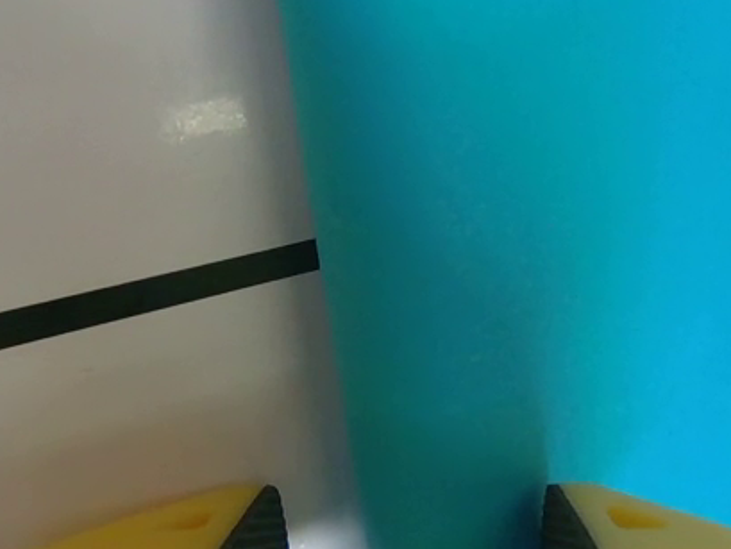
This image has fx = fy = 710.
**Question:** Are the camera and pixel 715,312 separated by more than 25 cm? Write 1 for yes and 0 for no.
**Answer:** 0

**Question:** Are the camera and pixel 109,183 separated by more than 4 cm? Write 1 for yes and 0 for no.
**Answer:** 1

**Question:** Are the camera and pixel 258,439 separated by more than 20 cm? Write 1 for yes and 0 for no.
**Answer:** 0

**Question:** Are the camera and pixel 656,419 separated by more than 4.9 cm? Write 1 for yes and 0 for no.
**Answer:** 1

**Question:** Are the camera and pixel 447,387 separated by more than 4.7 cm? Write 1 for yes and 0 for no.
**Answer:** 1

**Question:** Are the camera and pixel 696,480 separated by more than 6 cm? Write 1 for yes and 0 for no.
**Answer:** 1

